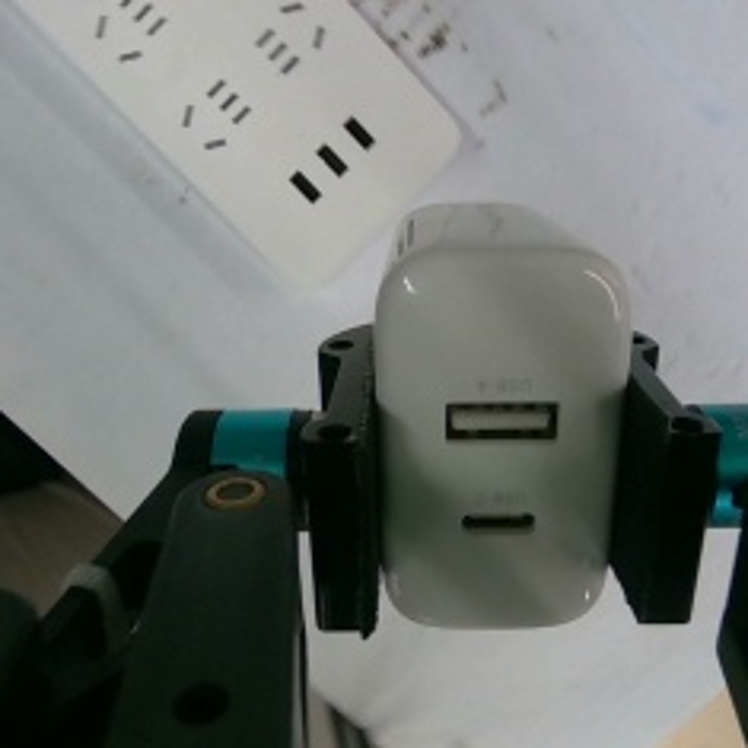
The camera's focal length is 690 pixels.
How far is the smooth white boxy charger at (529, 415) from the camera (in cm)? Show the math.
Physical size ≈ 3.2 cm
Edges: (380, 415), (619, 415)
Size in pixels = 619 - 380 = 239 px
Depth = focal length × physical size / size in pixels = 690 × 3.2 / 239 = 9.2 cm
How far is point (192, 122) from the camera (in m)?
0.25
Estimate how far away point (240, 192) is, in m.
0.26
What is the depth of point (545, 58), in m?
0.28
